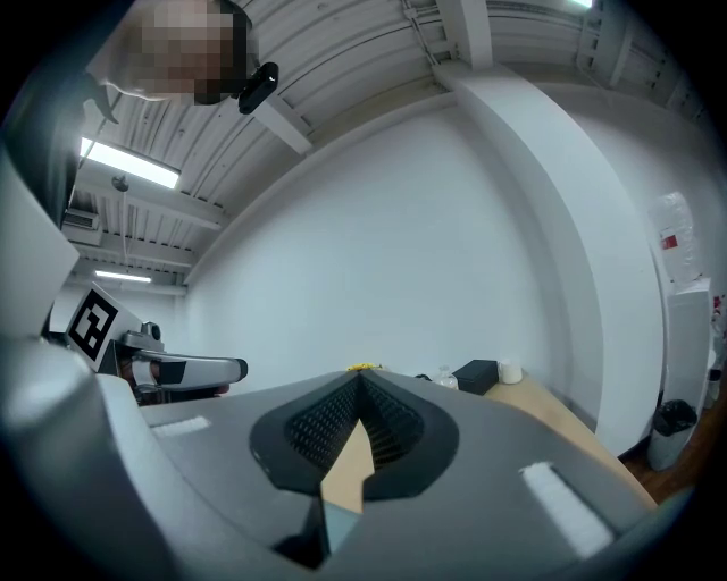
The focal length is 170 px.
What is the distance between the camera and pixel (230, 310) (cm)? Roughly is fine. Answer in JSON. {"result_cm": 171}
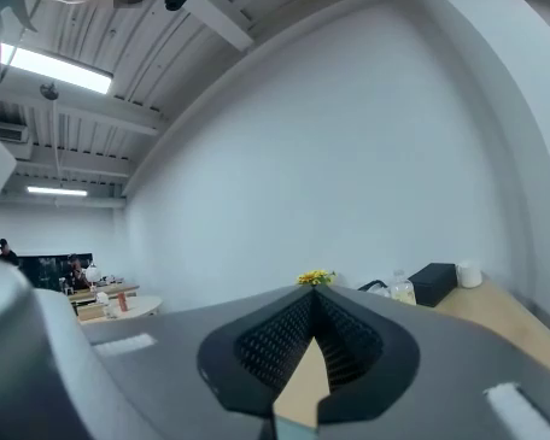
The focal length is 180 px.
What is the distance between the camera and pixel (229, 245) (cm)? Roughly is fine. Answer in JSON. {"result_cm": 146}
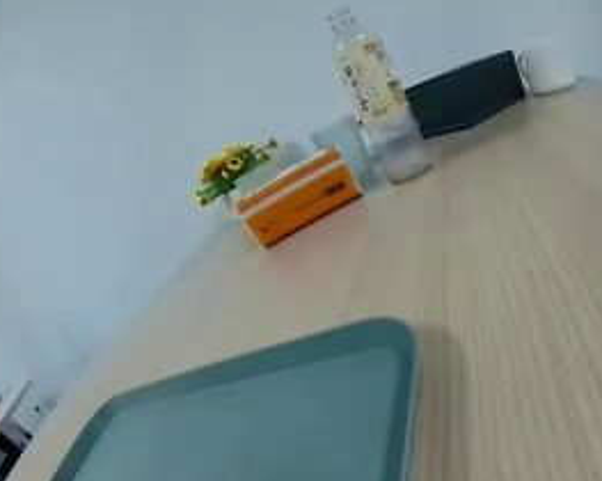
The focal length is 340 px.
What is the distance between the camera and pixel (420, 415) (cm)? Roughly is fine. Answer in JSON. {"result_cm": 12}
